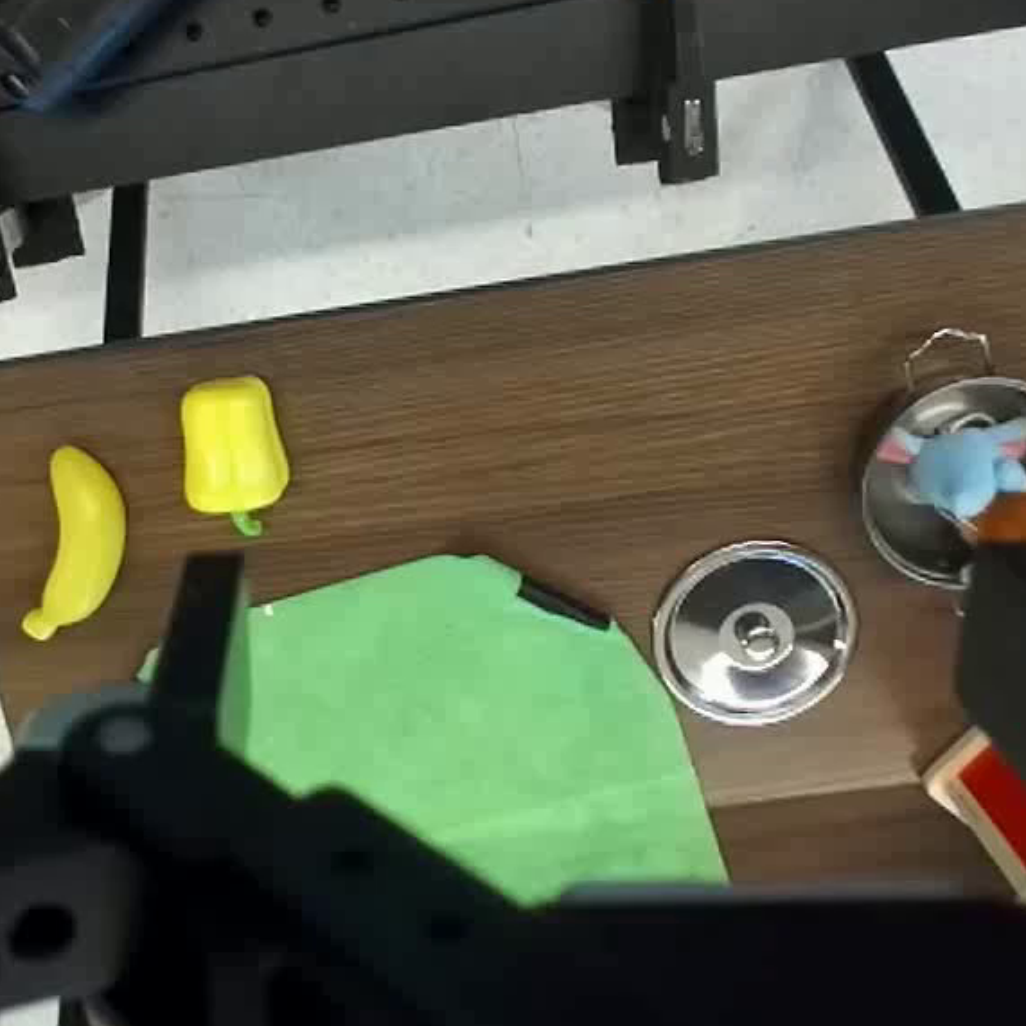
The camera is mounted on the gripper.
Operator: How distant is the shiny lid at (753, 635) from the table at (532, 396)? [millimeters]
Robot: 158 millimeters.
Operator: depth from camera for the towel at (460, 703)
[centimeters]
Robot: 64.1 centimeters.
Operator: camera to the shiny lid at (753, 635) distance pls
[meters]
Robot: 0.627 meters.
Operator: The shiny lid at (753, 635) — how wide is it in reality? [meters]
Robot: 0.096 meters.
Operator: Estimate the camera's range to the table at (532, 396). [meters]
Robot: 0.600 meters.
